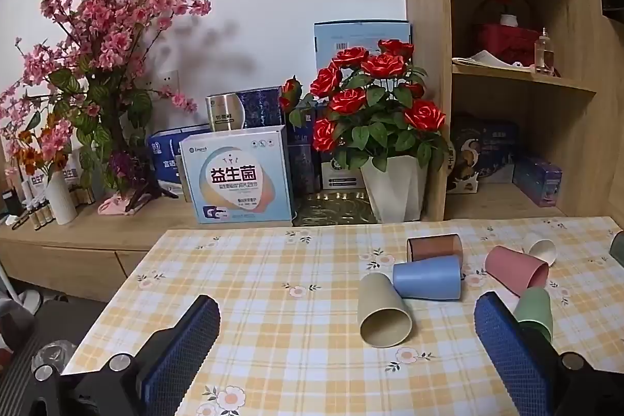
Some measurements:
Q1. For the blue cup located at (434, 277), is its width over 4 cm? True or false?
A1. true

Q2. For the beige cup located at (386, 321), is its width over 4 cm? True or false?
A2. true

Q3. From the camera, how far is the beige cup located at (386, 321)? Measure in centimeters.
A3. 43.9 cm

